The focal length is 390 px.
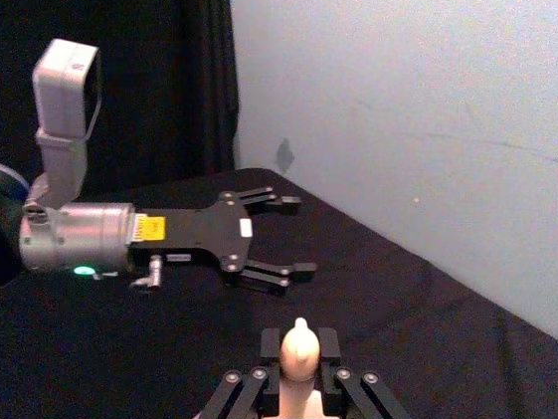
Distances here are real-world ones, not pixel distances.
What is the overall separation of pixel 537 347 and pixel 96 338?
44.0 centimetres

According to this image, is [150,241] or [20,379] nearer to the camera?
[150,241]

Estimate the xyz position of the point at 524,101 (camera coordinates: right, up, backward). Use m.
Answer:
(0.242, 0.107, -0.383)

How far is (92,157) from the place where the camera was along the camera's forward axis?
2.833ft

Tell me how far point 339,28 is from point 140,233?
0.443 metres

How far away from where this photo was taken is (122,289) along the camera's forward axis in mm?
465

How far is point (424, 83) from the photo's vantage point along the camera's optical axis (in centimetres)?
47.8

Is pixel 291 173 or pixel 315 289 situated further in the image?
pixel 291 173

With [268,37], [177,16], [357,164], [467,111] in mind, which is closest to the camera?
[467,111]

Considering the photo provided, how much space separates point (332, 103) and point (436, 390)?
445 mm

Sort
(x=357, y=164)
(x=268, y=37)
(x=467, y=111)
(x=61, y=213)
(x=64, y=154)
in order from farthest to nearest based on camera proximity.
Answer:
(x=268, y=37), (x=357, y=164), (x=467, y=111), (x=61, y=213), (x=64, y=154)

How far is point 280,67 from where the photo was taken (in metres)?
0.736

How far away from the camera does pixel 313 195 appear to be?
72.1 cm

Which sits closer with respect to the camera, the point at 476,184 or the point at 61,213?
the point at 61,213

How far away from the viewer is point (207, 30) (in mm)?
839

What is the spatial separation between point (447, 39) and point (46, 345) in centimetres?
53.2

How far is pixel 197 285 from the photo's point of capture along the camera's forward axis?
0.475 meters

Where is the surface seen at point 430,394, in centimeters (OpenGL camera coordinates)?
(13.2, -16.2, -33.6)

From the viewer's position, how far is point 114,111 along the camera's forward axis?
0.854m

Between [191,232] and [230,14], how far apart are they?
68.6 centimetres

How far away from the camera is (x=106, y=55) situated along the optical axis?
809 millimetres

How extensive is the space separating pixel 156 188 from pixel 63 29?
358 mm

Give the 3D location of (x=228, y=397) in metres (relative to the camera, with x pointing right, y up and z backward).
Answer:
(-0.016, -0.059, -0.121)
